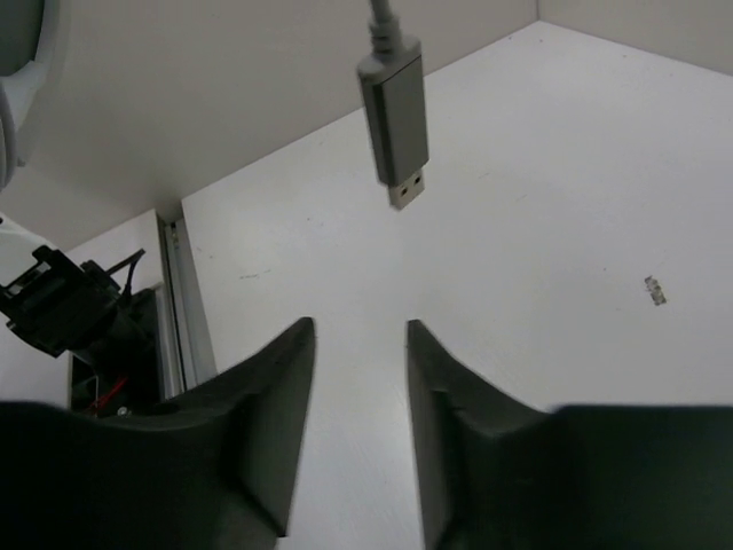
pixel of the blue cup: No blue cup in this image
depth to the spot at pixel [665, 116]: 20.7 inches
depth of the spot at pixel [415, 107]: 4.8 inches
pixel of the bare table: [550, 228]
